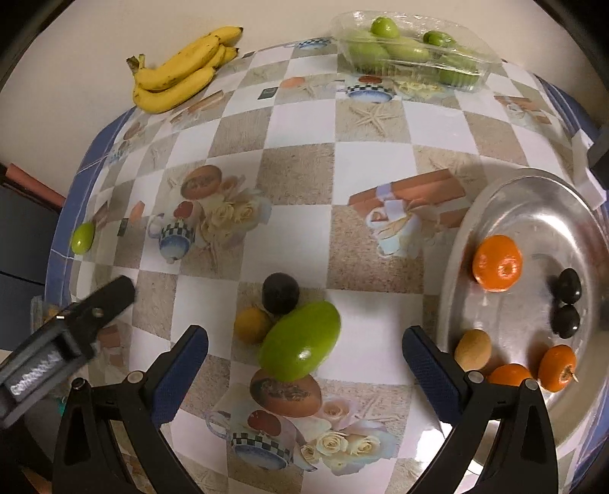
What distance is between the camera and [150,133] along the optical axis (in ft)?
0.897

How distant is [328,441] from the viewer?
0.425 feet

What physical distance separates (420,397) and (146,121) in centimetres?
53.0

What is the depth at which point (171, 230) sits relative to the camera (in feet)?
0.673

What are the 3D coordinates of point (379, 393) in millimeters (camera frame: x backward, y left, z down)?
(-132, -51, 88)

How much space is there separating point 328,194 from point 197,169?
0.477 feet

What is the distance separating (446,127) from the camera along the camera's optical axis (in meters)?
0.160

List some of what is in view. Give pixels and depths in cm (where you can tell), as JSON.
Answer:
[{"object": "metal tray", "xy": [457, 266], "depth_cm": 10.9}, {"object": "tan fruit", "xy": [473, 347], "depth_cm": 10.6}, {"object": "white adapter", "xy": [581, 166]}, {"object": "dark plum", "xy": [279, 293], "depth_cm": 14.3}, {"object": "large green mango", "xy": [301, 345], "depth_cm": 12.2}, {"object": "small yellow fruit", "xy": [252, 324], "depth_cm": 14.3}]

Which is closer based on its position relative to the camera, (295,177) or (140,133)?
(295,177)

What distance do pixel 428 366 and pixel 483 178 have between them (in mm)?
164

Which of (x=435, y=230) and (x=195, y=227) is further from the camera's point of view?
(x=195, y=227)

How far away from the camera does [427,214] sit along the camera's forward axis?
5.91 inches

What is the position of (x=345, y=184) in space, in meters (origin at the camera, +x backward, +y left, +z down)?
(-0.170, -0.032, -0.059)

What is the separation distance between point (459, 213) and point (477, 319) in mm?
78

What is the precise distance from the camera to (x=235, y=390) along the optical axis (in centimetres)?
15.4

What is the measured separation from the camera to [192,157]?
223 millimetres

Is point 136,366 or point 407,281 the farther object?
point 136,366

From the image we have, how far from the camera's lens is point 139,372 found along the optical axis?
64 millimetres
